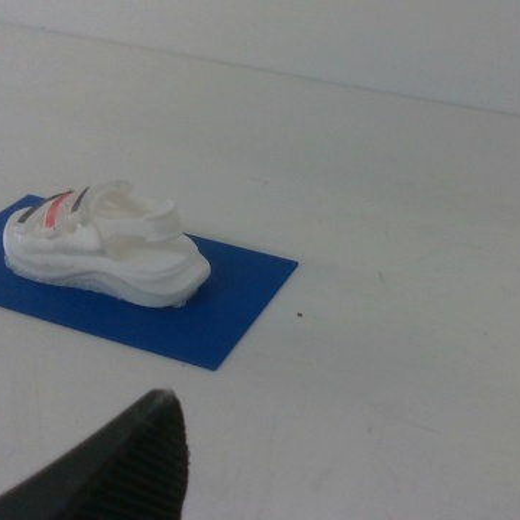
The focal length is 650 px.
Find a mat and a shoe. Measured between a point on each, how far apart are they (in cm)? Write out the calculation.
Mat: pixel (236, 295), depth ≈ 36.4 cm
Shoe: pixel (106, 253), depth ≈ 33.6 cm
Gap across the image ≈ 6.6 cm
Depth gap = 36.4 − 33.6 = 2.8 cm
Distance = √(gap across the image² + depth gap²) = √(6.6² + 2.8²) = 7.2 cm
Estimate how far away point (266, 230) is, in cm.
42.2
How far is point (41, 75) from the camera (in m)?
0.610
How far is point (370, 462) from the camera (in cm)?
28.2
